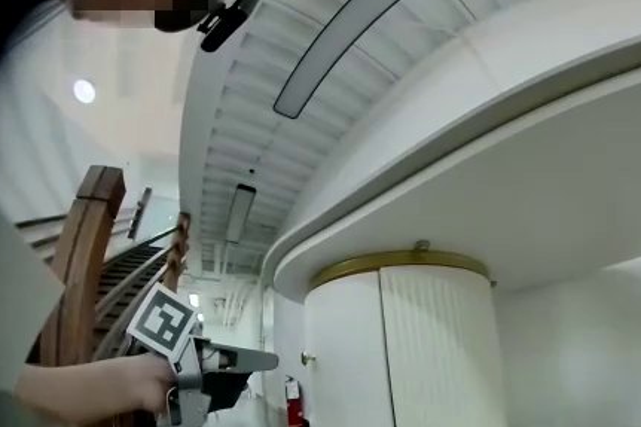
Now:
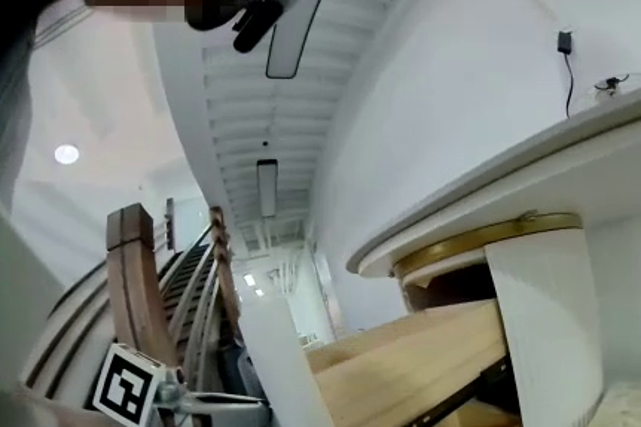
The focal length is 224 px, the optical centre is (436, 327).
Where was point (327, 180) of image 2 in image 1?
[296, 224]
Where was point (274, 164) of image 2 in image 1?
[252, 192]
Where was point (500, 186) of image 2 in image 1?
[382, 199]
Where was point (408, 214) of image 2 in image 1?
[312, 221]
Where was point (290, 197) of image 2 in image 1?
[258, 230]
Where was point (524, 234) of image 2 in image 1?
[421, 263]
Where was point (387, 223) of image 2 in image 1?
[297, 229]
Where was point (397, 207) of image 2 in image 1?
hidden
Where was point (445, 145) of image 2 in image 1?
hidden
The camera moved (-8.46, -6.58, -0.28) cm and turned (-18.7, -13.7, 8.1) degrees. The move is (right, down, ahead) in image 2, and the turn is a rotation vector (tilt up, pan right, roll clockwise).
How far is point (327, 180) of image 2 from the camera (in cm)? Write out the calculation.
Match in image 1: (296, 224)
Lens distortion: too large to triangulate
Depth by eye ≈ 206.8 cm
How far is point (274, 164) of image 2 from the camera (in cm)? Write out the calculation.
Match in image 1: (252, 192)
Lens distortion: too large to triangulate
Depth by eye ≈ 163.9 cm
